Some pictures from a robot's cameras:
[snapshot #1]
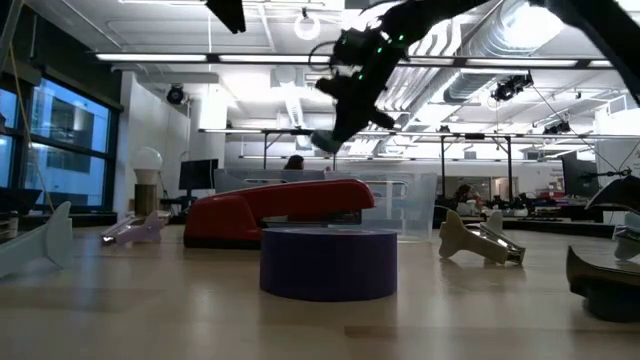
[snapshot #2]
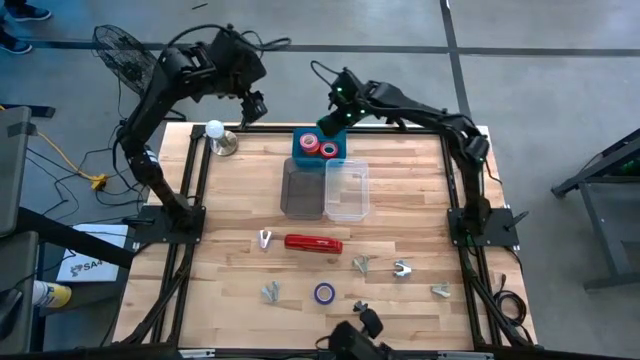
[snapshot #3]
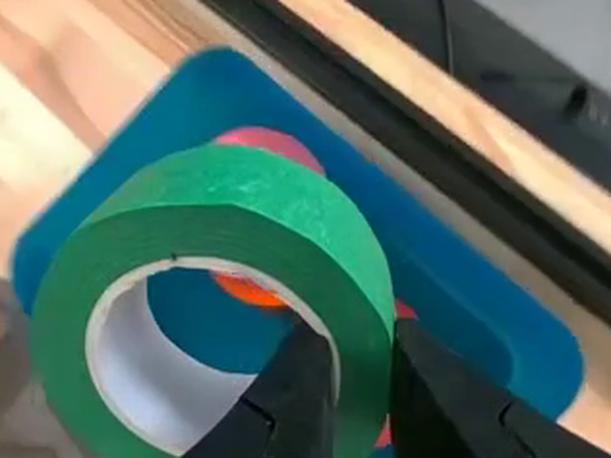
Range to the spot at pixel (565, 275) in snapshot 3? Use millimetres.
I'd estimate 251 mm.

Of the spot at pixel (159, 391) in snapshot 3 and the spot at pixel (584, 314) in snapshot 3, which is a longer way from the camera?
The spot at pixel (584, 314) in snapshot 3 is more distant.

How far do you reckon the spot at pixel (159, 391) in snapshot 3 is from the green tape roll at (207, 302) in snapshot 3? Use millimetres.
approx 175 mm

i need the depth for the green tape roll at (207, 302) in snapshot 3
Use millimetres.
Around 291 mm.

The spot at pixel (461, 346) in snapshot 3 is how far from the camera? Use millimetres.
About 264 mm from the camera.

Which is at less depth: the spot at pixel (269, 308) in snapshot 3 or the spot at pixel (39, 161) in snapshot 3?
The spot at pixel (269, 308) in snapshot 3 sits closer.

